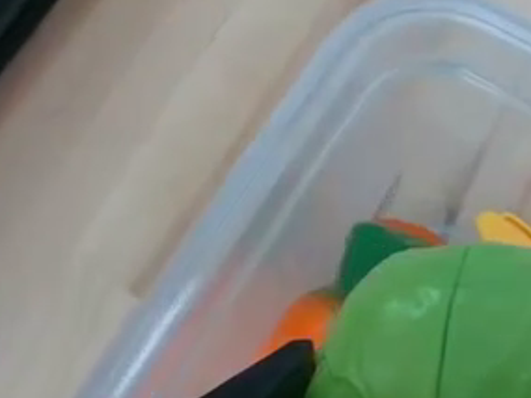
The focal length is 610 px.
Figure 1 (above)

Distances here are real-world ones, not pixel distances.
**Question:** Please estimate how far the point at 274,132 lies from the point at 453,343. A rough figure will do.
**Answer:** 59 millimetres

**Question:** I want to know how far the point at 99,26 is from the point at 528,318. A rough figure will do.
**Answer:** 181 millimetres

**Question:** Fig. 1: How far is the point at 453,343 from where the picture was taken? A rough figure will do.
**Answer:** 76 millimetres

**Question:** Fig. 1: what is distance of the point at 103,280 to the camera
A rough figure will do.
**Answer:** 189 millimetres

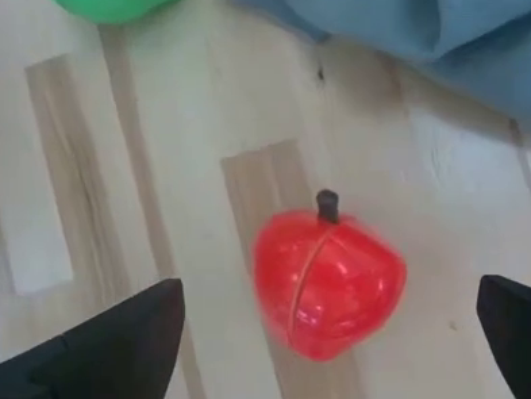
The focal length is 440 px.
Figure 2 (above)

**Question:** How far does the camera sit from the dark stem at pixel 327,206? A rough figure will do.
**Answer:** 159 millimetres

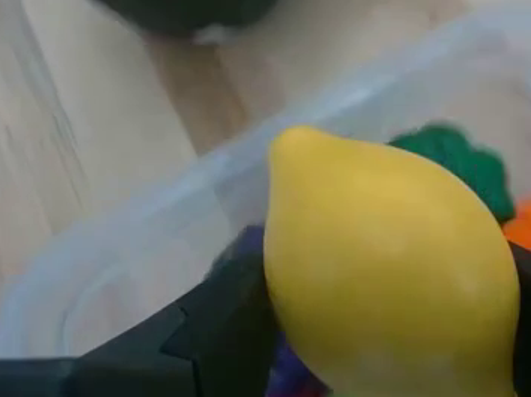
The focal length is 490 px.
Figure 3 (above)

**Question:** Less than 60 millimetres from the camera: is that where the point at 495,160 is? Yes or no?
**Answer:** no

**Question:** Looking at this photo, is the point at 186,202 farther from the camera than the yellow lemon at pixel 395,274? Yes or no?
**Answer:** yes

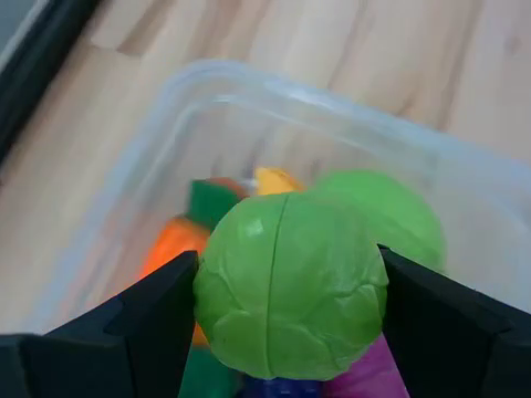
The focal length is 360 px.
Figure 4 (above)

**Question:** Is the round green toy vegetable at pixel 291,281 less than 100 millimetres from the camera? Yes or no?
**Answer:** yes

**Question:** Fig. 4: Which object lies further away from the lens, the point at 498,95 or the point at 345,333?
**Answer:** the point at 498,95

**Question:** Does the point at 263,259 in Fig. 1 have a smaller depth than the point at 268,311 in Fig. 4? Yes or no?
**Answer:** no

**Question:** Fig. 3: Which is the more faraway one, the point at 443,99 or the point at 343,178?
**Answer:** the point at 443,99

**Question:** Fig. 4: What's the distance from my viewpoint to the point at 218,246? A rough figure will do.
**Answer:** 87 millimetres

